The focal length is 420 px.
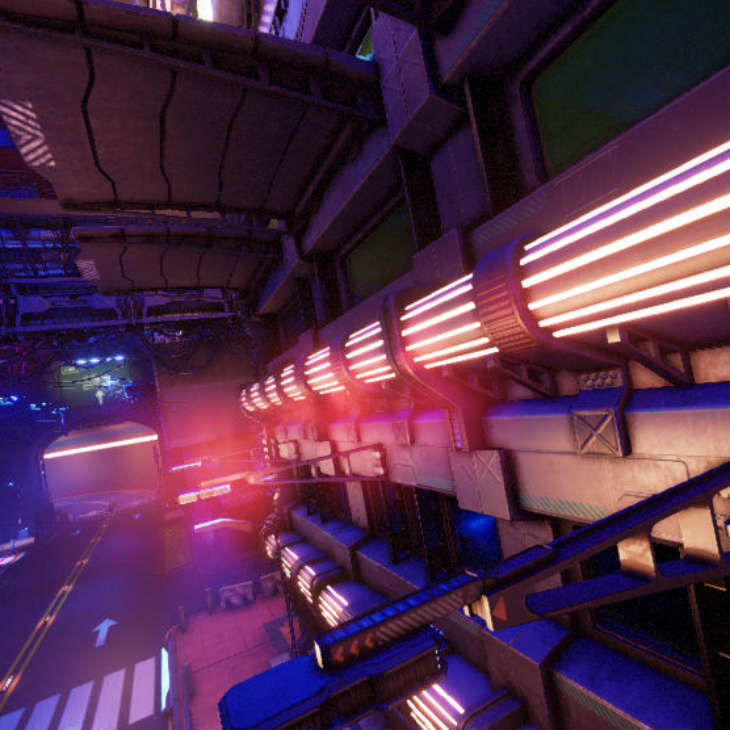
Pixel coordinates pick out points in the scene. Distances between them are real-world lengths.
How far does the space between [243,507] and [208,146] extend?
25.5 m

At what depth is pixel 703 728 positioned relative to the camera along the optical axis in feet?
10.7

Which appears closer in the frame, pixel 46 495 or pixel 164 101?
pixel 164 101

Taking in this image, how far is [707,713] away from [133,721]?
52.5 ft

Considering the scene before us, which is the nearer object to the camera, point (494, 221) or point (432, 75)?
point (494, 221)

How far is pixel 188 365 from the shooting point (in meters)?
24.5

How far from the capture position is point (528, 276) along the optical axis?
297 cm

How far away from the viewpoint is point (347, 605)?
7558 mm

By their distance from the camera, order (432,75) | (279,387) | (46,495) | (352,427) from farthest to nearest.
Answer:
(46,495), (279,387), (352,427), (432,75)

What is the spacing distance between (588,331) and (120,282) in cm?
1172

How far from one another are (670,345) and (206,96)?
5.90m

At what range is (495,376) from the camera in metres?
4.59

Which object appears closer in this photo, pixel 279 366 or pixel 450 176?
pixel 450 176

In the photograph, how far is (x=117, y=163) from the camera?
21.2 feet

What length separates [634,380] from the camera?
11.1 ft

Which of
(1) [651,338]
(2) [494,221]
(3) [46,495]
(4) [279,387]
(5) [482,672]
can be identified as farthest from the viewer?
(3) [46,495]

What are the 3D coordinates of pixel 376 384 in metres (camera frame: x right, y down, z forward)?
(0.16, 0.28, 5.96)

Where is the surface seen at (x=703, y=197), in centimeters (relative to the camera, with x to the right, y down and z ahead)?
(160, -79, 203)

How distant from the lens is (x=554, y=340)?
3089mm

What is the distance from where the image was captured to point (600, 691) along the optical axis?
3.88 m

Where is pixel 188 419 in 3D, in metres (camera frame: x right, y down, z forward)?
(-10.89, 3.39, 25.69)

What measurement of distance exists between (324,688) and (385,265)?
6.96 m

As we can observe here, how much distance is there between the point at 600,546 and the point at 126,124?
22.9 ft
